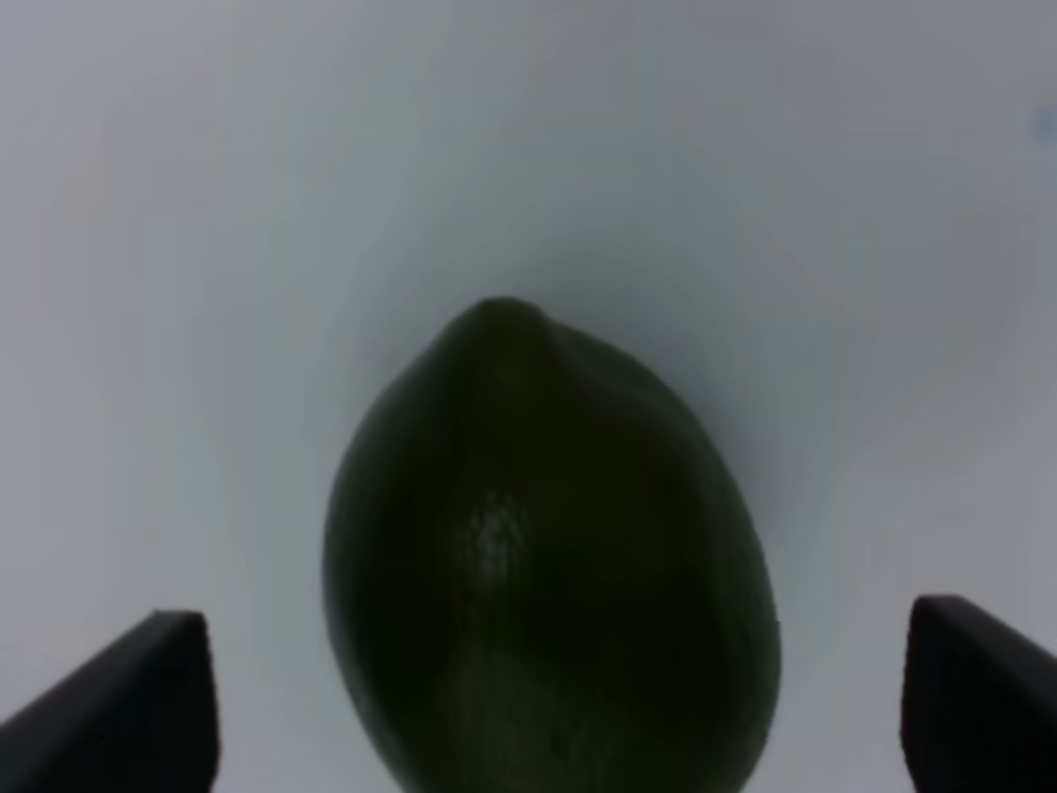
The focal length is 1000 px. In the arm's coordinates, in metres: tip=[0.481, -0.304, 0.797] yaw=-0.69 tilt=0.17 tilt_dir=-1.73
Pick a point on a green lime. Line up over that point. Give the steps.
Green lime: at (545, 562)
Where the gripper would land: (553, 650)
Error right in the image ≈ 0.000 m
Error up in the image ≈ 0.011 m
Image right, in the arm's axes = (cos(yaw), sin(yaw)) = (cos(-0.69), sin(-0.69)) = (0.771, -0.637)
Image up, in the arm's axes = (-sin(yaw), cos(yaw)) = (0.637, 0.771)
Move = error right * image right + error up * image up = 0.000 * (0.771, -0.637) + 0.011 * (0.637, 0.771) = (0.007, 0.008) m
Target = tip + move = (0.481, -0.304) + (0.007, 0.008) = (0.488, -0.296) m
Length of the move = sqrt(0.007^2 + 0.008^2) = 0.011 m
Lined up to begin with (within 0.02 m)? 0.011 < 0.02, so yes
